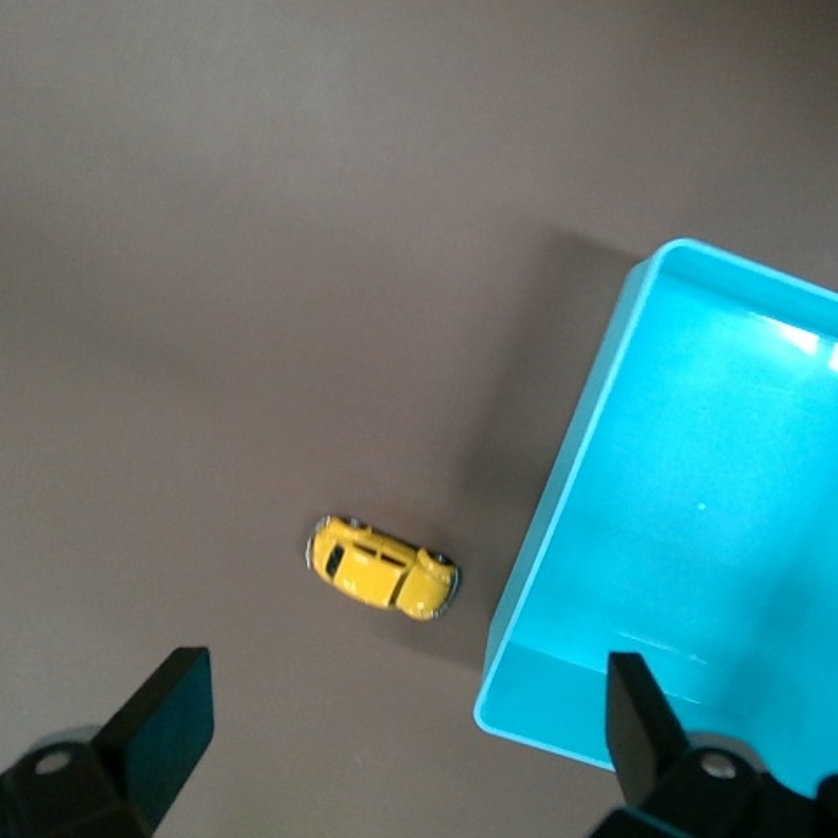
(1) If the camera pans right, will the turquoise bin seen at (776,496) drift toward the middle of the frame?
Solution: Yes
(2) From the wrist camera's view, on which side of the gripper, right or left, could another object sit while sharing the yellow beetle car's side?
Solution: Left
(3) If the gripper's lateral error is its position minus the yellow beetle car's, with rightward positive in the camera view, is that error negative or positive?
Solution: Positive
